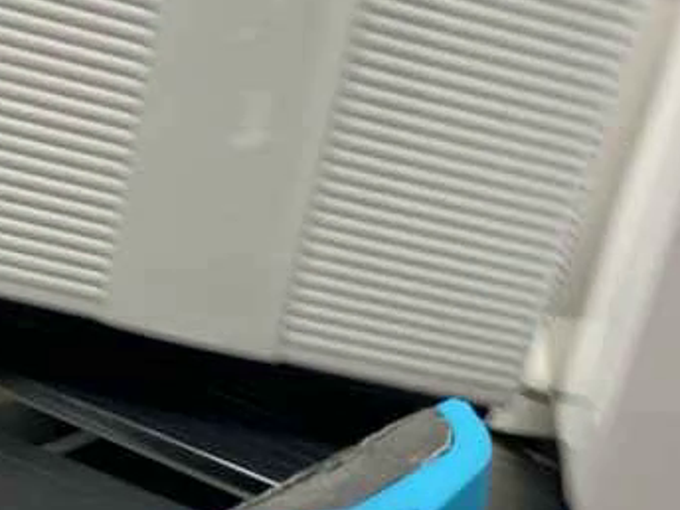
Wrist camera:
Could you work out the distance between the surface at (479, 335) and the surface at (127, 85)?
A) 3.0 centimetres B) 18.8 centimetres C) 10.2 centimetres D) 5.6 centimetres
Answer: B)
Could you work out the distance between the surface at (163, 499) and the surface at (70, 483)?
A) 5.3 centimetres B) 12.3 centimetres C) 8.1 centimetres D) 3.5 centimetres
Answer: D)
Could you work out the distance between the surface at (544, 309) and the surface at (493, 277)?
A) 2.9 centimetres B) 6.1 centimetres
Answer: A)
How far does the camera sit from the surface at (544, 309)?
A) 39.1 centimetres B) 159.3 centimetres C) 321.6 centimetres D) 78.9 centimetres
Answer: A)
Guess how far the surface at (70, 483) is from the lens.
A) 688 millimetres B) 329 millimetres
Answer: B)
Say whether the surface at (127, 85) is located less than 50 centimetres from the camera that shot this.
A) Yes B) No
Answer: A)
